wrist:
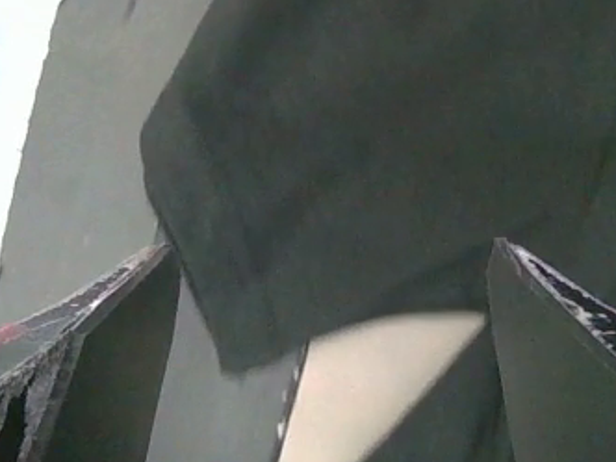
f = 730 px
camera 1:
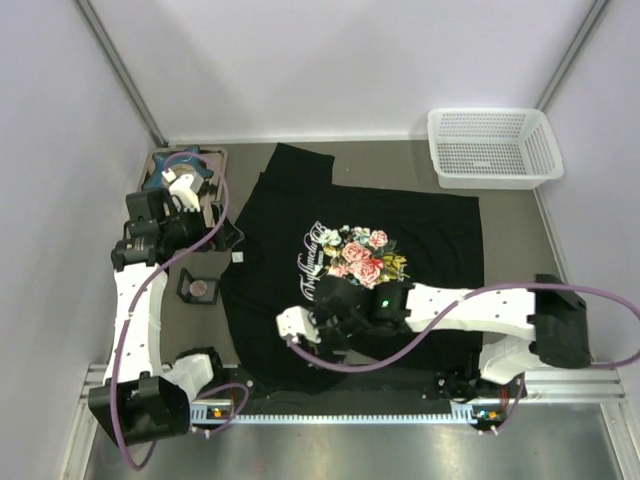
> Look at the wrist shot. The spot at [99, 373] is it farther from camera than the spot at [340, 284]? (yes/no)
no
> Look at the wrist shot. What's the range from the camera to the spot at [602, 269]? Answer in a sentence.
The spot at [602, 269] lies at roughly 241mm from the camera.
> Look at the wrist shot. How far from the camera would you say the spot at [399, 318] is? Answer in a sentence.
The spot at [399, 318] has a depth from the camera of 257mm.
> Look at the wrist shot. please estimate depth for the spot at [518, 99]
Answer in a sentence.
The camera sees the spot at [518, 99] at a depth of 237mm.
